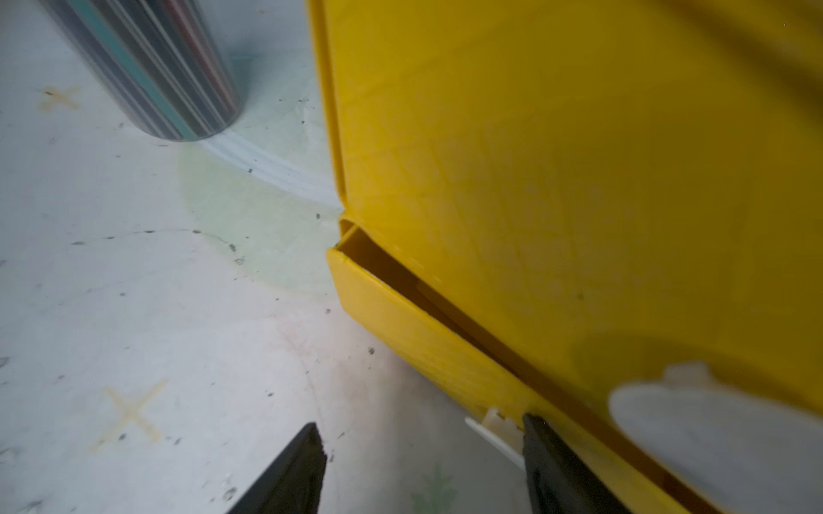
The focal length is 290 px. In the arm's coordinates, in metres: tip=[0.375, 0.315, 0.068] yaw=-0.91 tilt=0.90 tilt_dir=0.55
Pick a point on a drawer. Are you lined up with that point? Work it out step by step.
Drawer: at (534, 155)
Going straight down, the gripper lands at: (410, 425)
Gap right in the image ≈ 0.006 m
Gap up in the image ≈ 0.045 m
Image right, in the arm's axes = (cos(yaw), sin(yaw)) = (cos(-0.91), sin(-0.91)) = (0.614, -0.790)
Image up, in the arm's axes = (-sin(yaw), cos(yaw)) = (0.790, 0.614)
Move = gap right × image right + gap up × image up = 0.006 × (0.614, -0.790) + 0.045 × (0.790, 0.614) = (0.039, 0.023) m
Goal = tip + move = (0.375, 0.315) + (0.039, 0.023) = (0.414, 0.338) m
Length of the move = √(0.039² + 0.023²) = 0.045 m
Lined up (within 0.02 m)? 0.045 ≥ 0.02, so no
